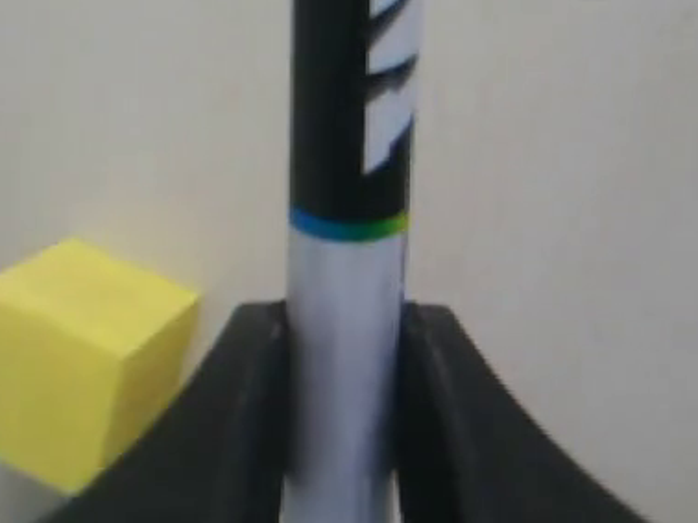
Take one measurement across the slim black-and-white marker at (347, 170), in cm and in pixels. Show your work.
Real span ≈ 1.3 cm
Edge pixels: (291, 170), (409, 172)
Span in the image = √((409 − 291)² + (172 − 170)²) = 118 px
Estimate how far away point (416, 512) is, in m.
0.098
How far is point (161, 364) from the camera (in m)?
0.338
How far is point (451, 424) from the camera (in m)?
0.086
